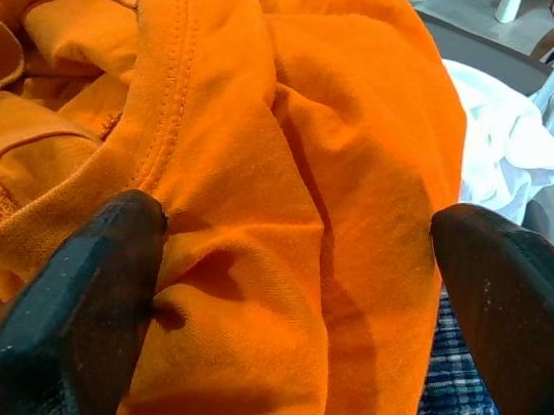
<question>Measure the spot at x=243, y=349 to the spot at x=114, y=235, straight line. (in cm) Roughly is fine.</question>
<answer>3 cm</answer>
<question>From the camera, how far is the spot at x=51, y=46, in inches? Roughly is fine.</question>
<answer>It's roughly 5 in from the lens.</answer>
